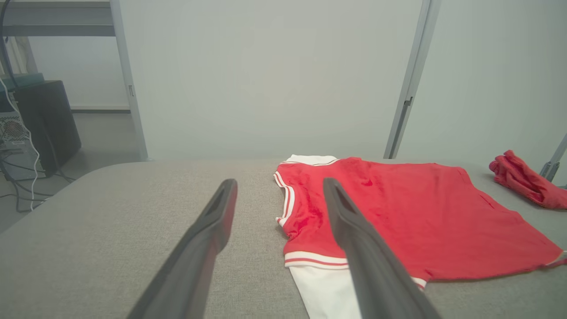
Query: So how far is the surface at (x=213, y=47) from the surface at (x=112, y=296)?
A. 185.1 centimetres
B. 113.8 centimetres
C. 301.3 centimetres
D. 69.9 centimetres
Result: D.
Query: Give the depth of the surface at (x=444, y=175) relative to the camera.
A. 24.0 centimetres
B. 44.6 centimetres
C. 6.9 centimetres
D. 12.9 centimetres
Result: B.
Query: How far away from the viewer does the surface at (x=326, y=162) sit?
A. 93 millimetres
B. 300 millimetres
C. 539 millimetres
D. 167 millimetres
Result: C.
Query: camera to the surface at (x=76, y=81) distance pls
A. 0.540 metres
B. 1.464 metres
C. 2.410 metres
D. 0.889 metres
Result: C.
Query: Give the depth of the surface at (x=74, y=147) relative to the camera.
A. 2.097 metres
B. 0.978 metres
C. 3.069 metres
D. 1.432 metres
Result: D.
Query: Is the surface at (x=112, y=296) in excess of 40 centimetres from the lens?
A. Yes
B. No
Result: B.
